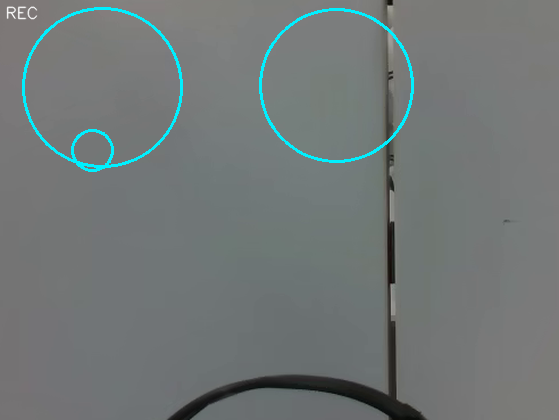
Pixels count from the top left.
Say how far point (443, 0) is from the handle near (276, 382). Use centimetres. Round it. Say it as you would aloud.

Twenty-eight centimetres

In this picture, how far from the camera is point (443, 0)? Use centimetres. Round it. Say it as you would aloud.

Forty-six centimetres

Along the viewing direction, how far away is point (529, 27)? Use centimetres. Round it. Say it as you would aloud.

Forty-four centimetres

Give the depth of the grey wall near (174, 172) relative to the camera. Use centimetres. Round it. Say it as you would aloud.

Fifty centimetres

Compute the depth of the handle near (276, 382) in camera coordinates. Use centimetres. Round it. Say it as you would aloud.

Forty-seven centimetres

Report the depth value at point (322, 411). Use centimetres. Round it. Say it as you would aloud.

Forty-six centimetres

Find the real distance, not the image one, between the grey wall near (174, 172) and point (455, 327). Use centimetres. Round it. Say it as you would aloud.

Twenty-two centimetres

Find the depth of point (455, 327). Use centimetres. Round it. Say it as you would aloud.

Forty-five centimetres

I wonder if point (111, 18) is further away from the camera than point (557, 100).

Yes

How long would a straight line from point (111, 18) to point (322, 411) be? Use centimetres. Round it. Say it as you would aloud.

Thirty-two centimetres

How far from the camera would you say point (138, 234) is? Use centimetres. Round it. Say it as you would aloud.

Fifty centimetres

